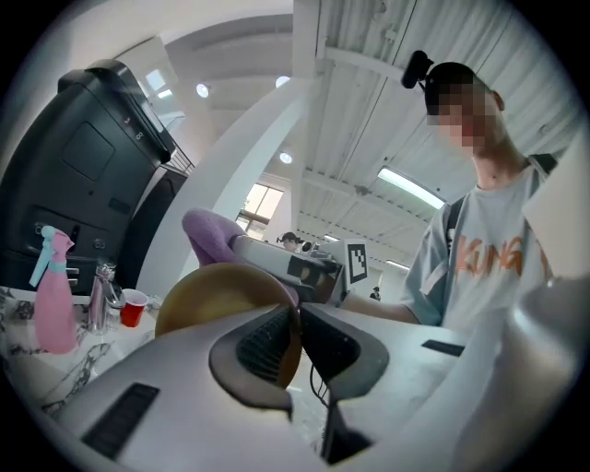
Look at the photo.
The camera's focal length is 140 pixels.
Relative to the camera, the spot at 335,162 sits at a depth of two hundred nine centimetres.
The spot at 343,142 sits one hundred sixty-nine centimetres from the camera.
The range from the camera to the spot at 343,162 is two hundred three centimetres.
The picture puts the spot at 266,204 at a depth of five hundred ninety-eight centimetres.
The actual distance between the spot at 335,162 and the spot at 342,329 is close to two hundred forty-eight centimetres.
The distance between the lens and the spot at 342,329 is seven centimetres.
